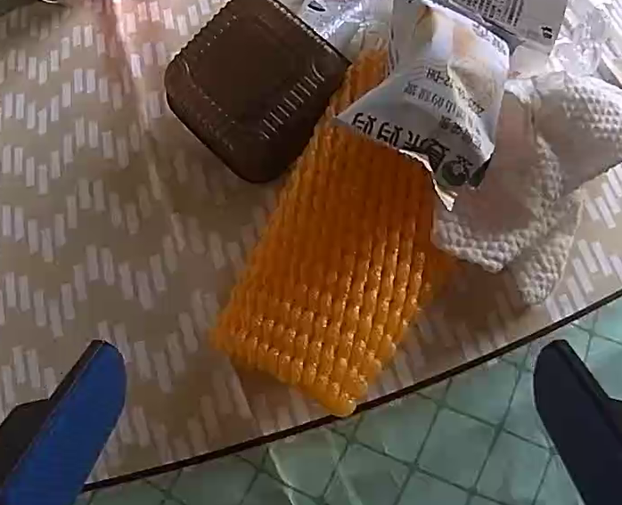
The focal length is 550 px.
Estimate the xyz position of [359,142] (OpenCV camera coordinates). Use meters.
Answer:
(0.017, -0.038, 0.189)

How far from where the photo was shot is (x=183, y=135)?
0.237 metres

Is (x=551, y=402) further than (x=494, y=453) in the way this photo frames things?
No

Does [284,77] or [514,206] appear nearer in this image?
[514,206]

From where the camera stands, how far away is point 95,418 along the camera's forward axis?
0.102m

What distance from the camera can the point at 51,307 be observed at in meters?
0.210

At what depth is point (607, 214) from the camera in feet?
0.741

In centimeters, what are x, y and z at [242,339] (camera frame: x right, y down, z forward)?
(-2.2, 2.8, 17.4)

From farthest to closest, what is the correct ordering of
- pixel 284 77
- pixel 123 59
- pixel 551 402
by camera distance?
pixel 123 59 > pixel 284 77 > pixel 551 402

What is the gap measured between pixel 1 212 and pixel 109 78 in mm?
85

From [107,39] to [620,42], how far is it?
29.0cm

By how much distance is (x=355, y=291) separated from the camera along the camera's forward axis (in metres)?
0.174

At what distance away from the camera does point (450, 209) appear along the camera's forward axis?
0.171m

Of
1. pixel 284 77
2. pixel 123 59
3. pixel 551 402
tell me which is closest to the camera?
pixel 551 402

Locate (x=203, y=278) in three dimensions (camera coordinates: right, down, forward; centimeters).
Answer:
(-4.2, 1.1, 21.5)

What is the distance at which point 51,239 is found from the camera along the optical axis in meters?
0.221

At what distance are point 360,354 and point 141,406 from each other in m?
0.089

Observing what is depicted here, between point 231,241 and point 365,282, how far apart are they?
0.069 m

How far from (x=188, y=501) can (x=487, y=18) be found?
216mm

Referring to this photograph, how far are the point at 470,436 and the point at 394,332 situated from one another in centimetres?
5.8

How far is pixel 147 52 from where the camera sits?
255mm

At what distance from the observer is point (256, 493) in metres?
0.185
